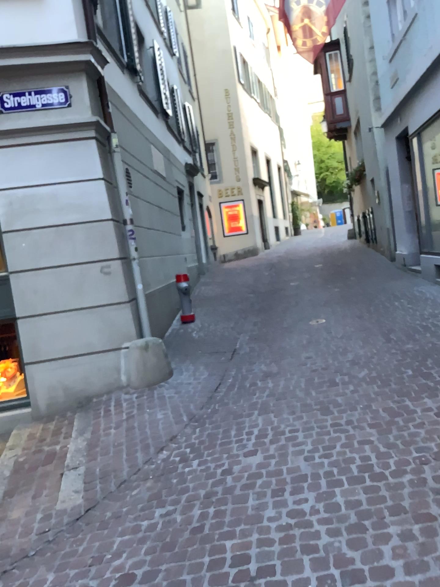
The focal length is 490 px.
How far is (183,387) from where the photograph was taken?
480 cm

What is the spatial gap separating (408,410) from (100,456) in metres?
2.23

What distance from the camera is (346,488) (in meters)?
2.55

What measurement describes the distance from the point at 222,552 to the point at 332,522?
525 mm

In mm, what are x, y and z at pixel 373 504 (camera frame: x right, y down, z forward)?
(739, 1038, 2359)

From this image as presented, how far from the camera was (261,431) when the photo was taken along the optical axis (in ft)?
11.5

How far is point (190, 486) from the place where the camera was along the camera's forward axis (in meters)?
2.98

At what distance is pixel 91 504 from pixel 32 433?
1.76 meters

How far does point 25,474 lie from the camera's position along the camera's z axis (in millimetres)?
3766

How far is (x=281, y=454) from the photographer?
121 inches

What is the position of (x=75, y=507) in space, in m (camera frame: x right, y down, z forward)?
(-0.90, 1.39, 3.12)

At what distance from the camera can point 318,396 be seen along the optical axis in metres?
3.87

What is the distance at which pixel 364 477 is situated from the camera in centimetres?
262

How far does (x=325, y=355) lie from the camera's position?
484 centimetres

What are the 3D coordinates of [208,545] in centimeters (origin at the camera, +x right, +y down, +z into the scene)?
(-5, 122, 234)
